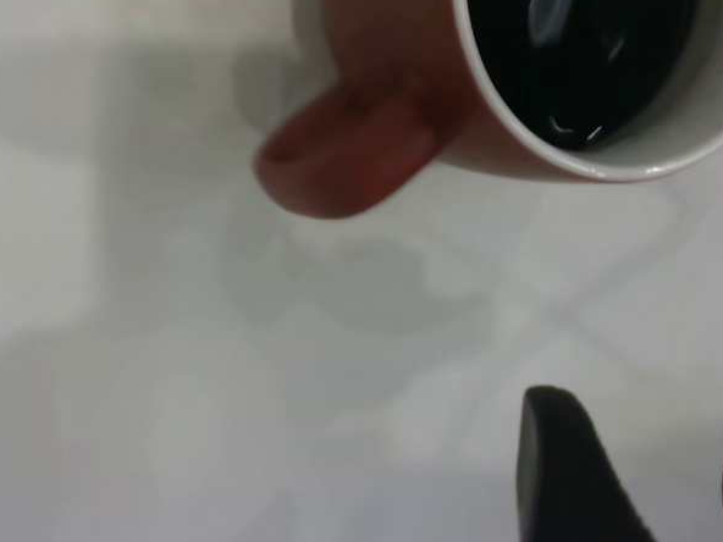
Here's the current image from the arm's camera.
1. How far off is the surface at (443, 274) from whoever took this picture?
0.255m
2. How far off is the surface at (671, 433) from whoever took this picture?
0.300m
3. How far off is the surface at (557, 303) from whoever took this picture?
0.270m
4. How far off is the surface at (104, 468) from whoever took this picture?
0.240m
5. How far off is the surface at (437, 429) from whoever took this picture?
0.270m
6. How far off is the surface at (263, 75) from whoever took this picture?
0.223m
